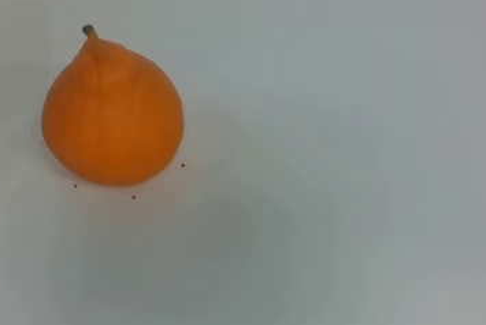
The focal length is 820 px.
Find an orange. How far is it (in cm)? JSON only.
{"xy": [114, 114], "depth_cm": 44.6}
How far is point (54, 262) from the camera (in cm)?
46.0
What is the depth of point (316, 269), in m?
0.450
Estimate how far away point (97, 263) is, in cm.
45.8
